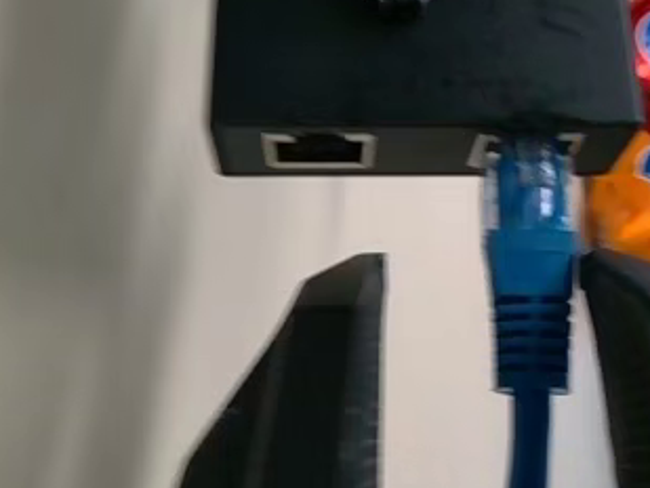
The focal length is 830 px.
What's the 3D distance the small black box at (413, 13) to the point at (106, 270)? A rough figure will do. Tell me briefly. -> Straight line: 119 mm.
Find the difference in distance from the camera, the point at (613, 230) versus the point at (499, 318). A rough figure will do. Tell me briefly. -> It's 345 mm farther away.
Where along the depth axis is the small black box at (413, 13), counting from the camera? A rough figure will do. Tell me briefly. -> About 111 mm.
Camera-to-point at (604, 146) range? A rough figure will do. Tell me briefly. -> I'd estimate 112 mm.
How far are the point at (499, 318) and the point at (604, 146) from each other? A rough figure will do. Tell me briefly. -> Best guess: 29 mm.
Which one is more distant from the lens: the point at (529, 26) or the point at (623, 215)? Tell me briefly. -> My answer is the point at (623, 215).
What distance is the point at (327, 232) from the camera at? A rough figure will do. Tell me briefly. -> The camera is 277 mm from the point at (327, 232).
